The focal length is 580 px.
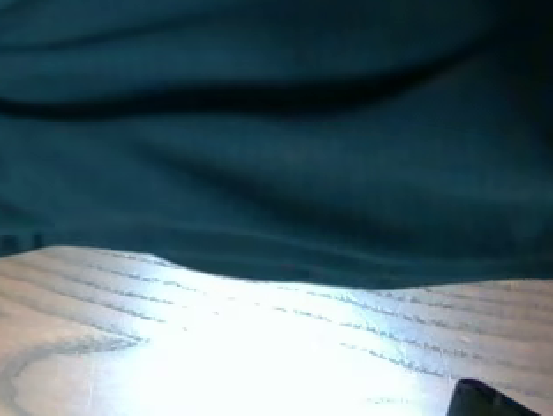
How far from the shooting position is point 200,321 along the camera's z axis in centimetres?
25.4

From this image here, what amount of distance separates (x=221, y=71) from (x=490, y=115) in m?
0.095

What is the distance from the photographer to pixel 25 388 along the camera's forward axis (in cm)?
28.2

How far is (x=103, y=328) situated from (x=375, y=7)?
7.12 inches

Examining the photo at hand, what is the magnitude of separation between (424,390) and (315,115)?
0.116 metres

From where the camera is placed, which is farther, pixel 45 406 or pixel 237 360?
pixel 45 406

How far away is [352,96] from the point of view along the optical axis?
218 millimetres

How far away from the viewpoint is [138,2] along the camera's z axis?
8.80 inches

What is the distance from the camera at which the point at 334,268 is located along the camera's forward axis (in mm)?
233

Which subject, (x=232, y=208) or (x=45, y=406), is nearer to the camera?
(x=232, y=208)

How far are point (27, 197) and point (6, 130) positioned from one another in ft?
0.104

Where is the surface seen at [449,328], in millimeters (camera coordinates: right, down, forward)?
(64, 46, 234)

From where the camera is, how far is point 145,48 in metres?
0.227

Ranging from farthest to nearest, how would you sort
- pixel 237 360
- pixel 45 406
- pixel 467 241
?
pixel 45 406
pixel 237 360
pixel 467 241

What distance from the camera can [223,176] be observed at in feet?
0.745

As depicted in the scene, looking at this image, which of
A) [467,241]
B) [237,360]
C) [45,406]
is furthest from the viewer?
[45,406]

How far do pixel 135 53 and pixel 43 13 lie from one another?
4.6cm

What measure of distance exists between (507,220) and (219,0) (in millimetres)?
130

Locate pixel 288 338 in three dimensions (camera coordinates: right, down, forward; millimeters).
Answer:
(4, 55, 248)

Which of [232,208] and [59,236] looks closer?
[232,208]

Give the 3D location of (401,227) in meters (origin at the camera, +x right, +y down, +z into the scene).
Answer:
(0.044, 0.007, 0.221)

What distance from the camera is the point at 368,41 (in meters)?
0.214

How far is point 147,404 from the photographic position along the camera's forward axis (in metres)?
0.268
